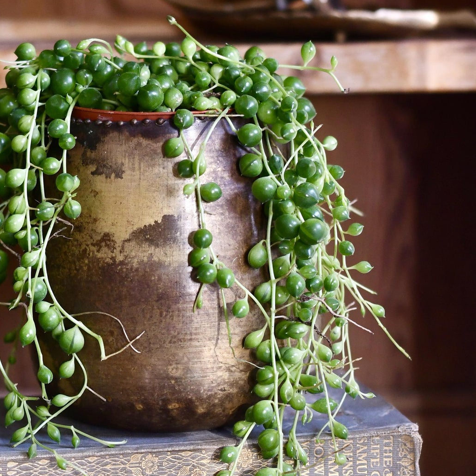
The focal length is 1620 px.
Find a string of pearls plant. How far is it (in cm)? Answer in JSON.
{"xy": [280, 294], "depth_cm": 57.3}
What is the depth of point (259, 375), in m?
0.574
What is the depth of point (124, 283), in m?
0.570
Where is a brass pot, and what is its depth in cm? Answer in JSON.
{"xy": [152, 275], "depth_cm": 56.8}
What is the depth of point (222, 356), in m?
0.578
